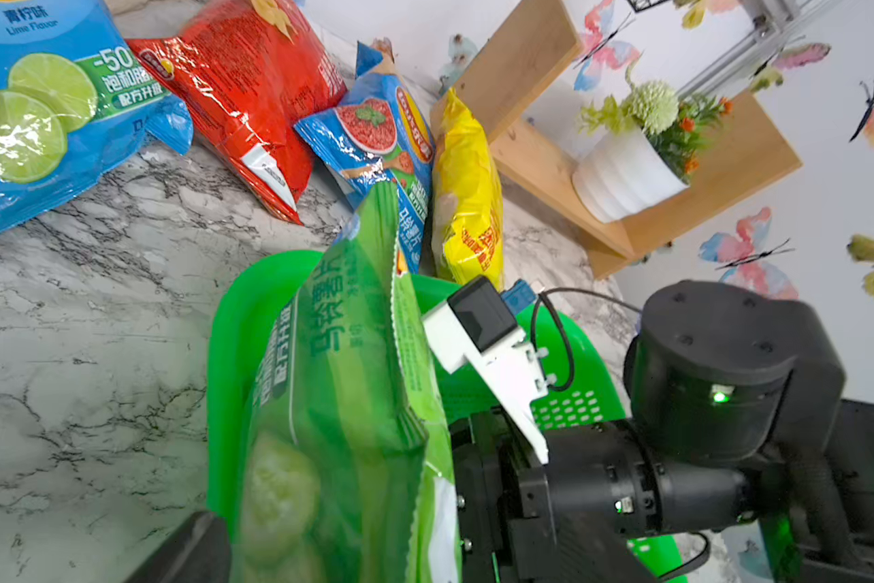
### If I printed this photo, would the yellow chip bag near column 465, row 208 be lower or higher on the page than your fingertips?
In the photo, the yellow chip bag near column 465, row 208 appears higher than the fingertips.

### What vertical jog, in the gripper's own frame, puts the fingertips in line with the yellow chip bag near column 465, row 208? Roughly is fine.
It's 5 centimetres down in the gripper's frame.

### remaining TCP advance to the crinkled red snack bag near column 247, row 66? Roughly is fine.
That'd be 31 centimetres.

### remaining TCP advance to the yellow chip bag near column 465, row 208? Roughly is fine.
That'd be 33 centimetres.

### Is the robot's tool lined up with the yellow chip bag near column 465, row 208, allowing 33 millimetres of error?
Nope

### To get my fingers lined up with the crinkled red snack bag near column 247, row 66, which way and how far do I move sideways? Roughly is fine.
Maybe 11 centimetres to the left.

